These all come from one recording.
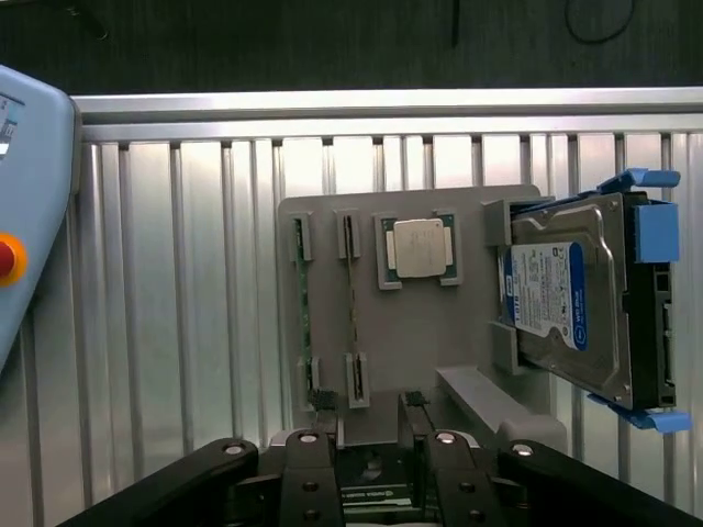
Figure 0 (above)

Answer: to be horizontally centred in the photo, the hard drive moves left.
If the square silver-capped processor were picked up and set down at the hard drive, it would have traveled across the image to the right.
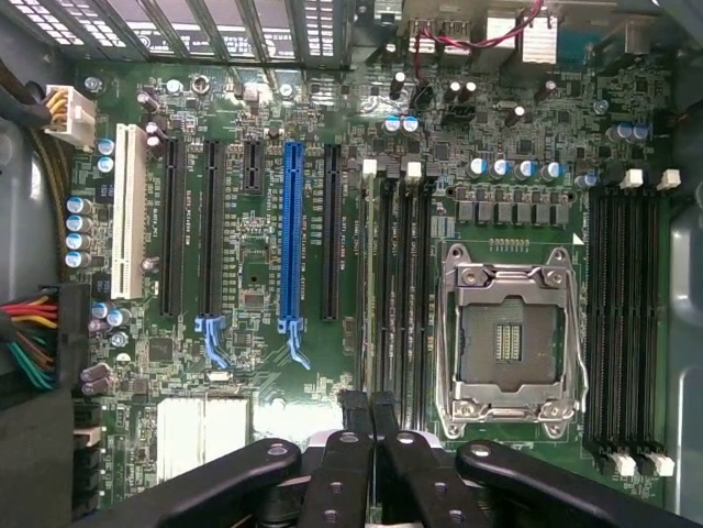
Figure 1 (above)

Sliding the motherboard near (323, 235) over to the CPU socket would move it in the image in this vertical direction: down.
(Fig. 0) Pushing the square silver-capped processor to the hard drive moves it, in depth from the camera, closer
